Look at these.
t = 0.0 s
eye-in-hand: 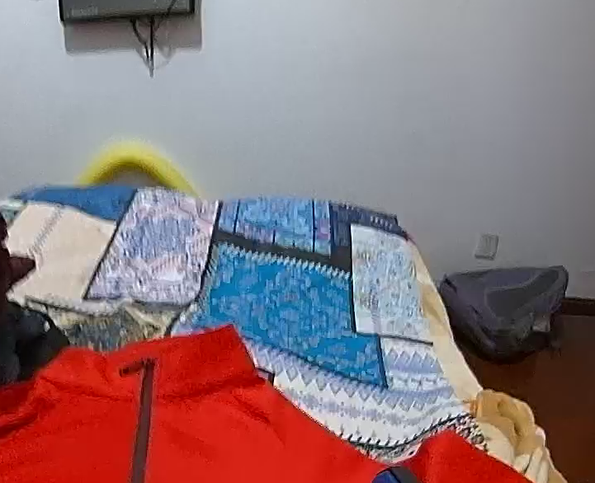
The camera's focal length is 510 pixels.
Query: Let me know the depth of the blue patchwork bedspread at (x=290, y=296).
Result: about 0.75 m
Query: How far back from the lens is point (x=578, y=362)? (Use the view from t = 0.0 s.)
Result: about 1.65 m
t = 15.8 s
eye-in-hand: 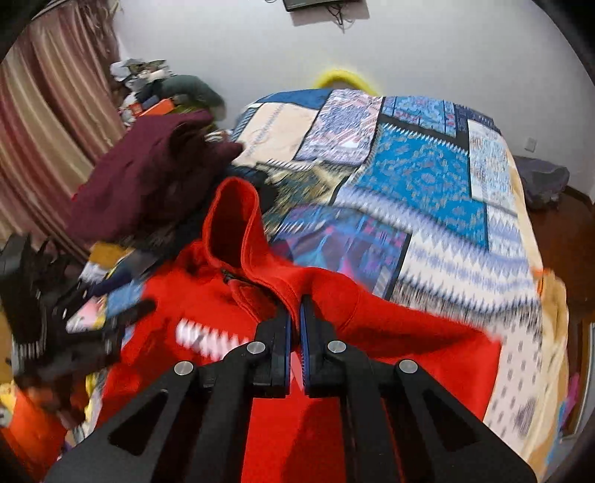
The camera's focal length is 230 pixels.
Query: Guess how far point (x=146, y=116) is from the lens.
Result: about 0.36 m
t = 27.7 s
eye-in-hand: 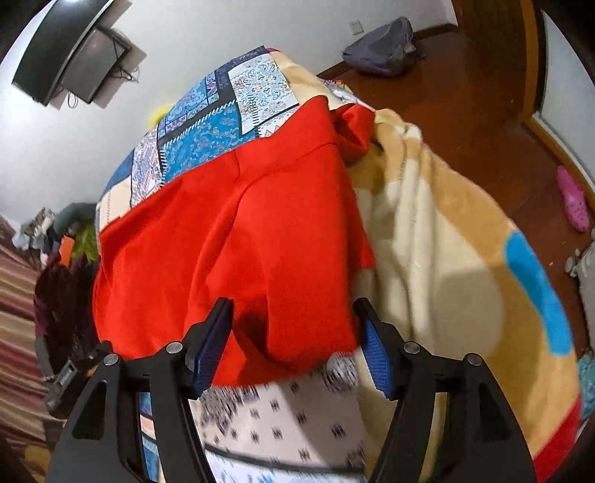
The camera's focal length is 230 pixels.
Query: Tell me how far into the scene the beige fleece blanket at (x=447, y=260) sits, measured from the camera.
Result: about 0.13 m
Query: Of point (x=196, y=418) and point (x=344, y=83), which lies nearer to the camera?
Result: point (x=196, y=418)
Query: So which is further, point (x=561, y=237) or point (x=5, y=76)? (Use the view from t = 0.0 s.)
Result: point (x=561, y=237)
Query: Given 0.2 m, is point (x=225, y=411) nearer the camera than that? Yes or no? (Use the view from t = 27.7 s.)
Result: yes
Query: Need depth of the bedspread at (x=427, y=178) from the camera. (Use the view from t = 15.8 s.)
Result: about 0.37 m
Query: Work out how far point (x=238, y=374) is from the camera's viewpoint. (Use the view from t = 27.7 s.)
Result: about 0.12 m
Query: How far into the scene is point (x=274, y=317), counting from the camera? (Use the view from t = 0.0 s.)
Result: about 0.70 m
